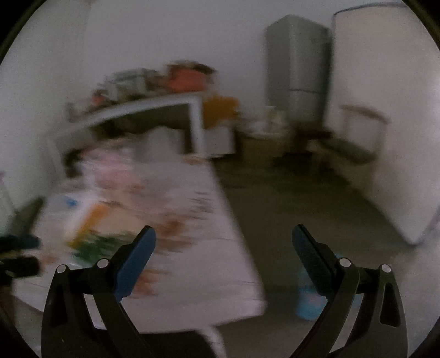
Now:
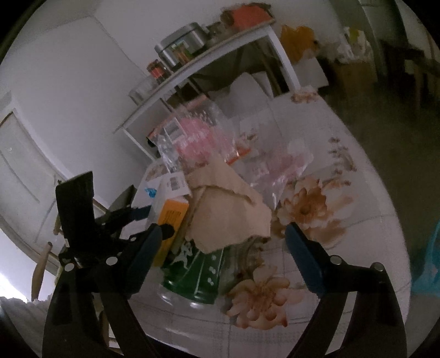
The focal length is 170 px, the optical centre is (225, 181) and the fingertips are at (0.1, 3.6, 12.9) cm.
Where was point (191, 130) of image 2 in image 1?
[109, 162]
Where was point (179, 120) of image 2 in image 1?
[102, 151]
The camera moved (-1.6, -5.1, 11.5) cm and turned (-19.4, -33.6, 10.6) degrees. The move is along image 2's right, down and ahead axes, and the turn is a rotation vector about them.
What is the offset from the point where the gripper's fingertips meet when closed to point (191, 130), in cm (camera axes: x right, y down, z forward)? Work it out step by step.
In image 1: (109, 162)
Lens distortion: too large to triangulate
Depth by eye ≈ 23.9 cm
Right of the camera ≈ -5.0 cm
Down from the camera ≈ -7.5 cm
Offset = (right, down, depth) - fingertips = (-5.0, -7.5, 23.9) - (0.1, 3.6, 12.9) = (-5.1, -11.1, 11.0) cm
Would closing now pinch that exact spot? no
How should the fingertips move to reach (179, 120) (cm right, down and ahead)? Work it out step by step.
In image 1: (102, 151)
Lens distortion: too large to triangulate
Depth by eye ≈ 24.0 cm
Right of the camera ≈ -7.0 cm
Down from the camera ≈ -9.2 cm
Offset = (right, down, depth) - fingertips = (-7.0, -9.2, 24.0) - (0.1, 3.6, 12.9) = (-7.1, -12.8, 11.1) cm
Would closing now pinch that exact spot? no
